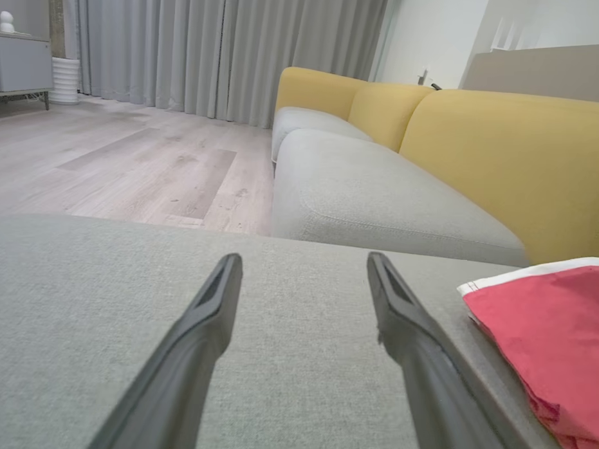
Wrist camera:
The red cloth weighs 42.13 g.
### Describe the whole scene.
A gripper's two dark fingers reach over a grey upholstered surface, with a red and white cloth lying at the right. Beyond it is a sofa with grey seats and yellow backrests. Pale wood flooring and long grey curtains fill the background.

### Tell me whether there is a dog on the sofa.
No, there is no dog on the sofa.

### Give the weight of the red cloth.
42.13 g

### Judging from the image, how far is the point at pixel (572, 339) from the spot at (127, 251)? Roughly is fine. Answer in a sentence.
The distance separating the point at pixel (572, 339) and the spot at (127, 251) is roughly 0.4 m.

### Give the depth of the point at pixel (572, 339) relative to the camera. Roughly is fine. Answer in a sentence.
From the viewpoint of this photo, the point at pixel (572, 339) is 0.2 m away.

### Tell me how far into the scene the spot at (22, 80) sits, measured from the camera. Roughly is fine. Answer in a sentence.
The spot at (22, 80) lies at roughly 2.0 m from the camera.

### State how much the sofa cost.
I can't tell the sofa's price from the photo.

